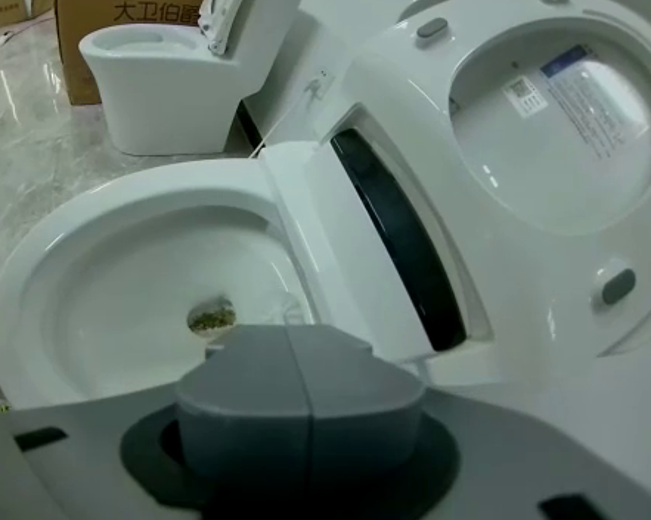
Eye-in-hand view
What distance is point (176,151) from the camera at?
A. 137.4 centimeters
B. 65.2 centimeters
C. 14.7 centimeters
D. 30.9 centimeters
B
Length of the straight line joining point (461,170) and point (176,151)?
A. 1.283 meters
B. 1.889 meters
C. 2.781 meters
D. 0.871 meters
D
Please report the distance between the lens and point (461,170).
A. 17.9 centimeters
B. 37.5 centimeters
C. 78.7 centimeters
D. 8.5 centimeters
A
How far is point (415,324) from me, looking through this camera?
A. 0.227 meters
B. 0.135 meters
A
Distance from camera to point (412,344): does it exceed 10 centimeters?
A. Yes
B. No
A
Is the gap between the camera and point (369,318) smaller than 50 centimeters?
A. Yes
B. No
A
